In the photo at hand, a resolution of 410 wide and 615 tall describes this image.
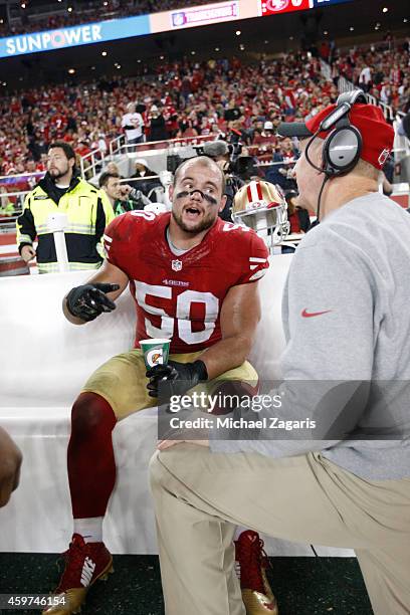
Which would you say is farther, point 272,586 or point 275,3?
point 275,3

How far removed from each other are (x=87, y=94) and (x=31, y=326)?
20.4 m

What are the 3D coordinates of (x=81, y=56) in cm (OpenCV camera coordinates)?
(-468, -953, 2261)

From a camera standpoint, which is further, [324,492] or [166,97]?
[166,97]

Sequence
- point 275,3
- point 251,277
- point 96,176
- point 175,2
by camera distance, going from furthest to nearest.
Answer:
point 175,2, point 275,3, point 96,176, point 251,277

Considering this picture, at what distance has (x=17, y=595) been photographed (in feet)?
5.77

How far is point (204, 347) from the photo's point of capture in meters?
2.16

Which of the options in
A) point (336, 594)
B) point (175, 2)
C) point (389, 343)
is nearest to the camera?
point (389, 343)

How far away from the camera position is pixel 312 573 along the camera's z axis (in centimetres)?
179

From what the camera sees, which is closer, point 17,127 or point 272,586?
point 272,586

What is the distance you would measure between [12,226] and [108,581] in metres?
8.45

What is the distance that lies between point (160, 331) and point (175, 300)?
138mm

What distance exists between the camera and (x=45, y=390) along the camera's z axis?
2430 mm

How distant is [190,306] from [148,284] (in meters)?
0.18

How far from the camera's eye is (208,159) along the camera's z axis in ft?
7.20

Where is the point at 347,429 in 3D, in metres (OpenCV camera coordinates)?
(0.26, 0.22, 1.07)

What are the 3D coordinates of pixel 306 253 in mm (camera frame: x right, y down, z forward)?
(178, -94, 1037)

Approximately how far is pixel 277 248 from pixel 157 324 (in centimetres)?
110

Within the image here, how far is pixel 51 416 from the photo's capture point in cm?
205

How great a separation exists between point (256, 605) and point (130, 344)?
1135 millimetres

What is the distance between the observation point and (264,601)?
1.60 m

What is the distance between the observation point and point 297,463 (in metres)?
1.12

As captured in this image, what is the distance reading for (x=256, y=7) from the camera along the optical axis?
17703 mm
